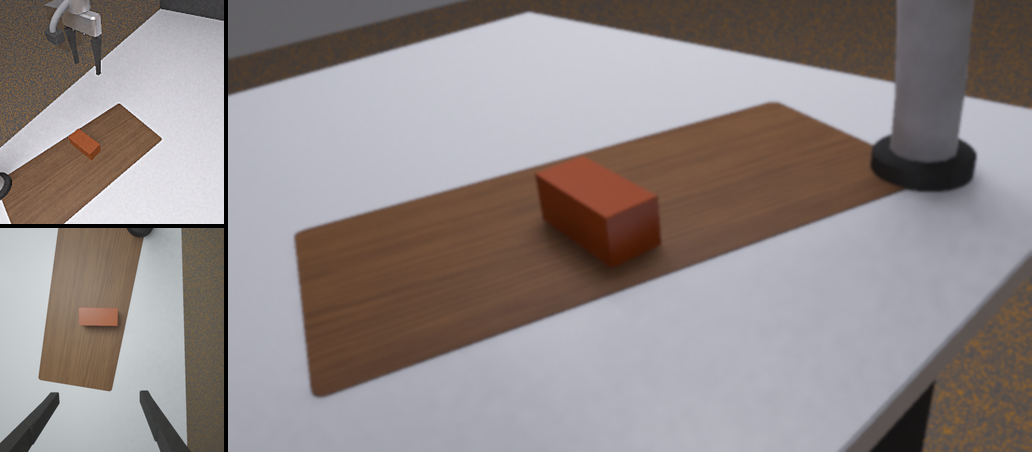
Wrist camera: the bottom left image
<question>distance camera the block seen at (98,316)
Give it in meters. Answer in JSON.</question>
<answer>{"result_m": 0.345}</answer>
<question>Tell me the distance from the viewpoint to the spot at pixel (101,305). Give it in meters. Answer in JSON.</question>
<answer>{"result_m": 0.387}</answer>
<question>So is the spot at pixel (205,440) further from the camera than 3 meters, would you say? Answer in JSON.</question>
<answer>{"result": false}</answer>
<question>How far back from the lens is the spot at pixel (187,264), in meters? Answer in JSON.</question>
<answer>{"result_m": 1.100}</answer>
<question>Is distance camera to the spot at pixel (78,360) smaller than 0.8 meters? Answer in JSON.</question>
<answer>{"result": true}</answer>
